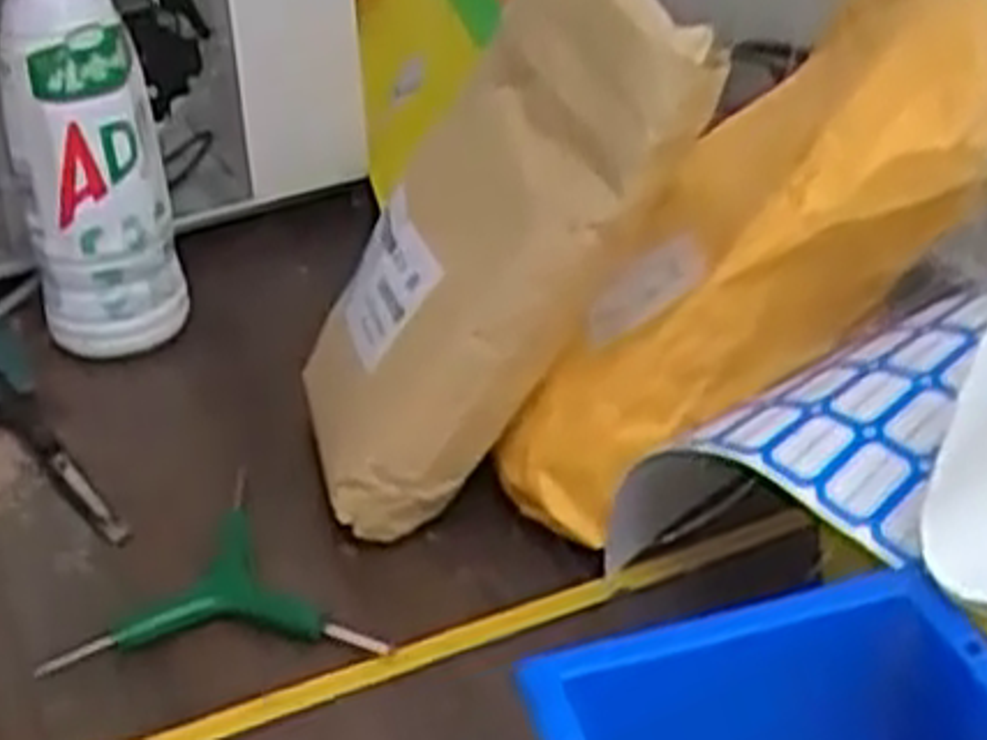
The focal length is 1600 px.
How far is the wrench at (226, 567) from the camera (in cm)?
60.7
